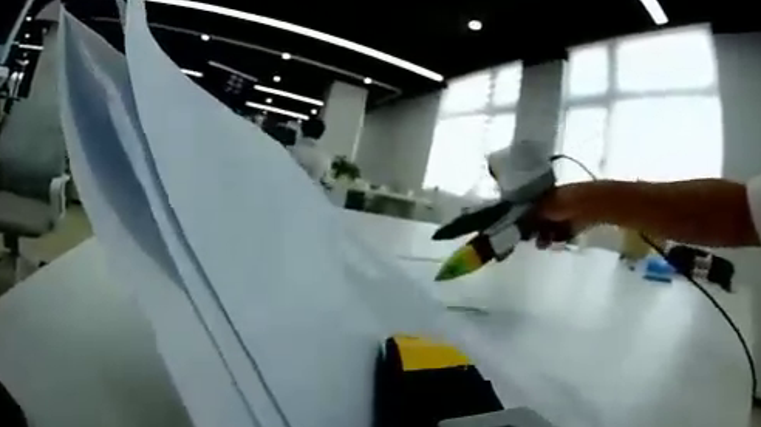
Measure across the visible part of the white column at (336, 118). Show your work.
True span ≈ 81.7 cm
Opposite edges: (321, 115), (362, 123)
Span in pixels = sqrt((362 - 321)^2 + (123 - 115)^2) = 42 px
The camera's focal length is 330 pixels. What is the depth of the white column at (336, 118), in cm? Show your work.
Depth = focal length * true span / span in pixels = 330 * 81.7 / 42 = 641.9 cm
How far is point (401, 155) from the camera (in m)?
5.96
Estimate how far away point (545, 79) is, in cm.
311.4
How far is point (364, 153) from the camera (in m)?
6.58
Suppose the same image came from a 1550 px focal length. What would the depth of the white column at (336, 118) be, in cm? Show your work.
Depth = focal length * true span / span in pixels = 1550 * 81.7 / 42 = 3015.1 cm
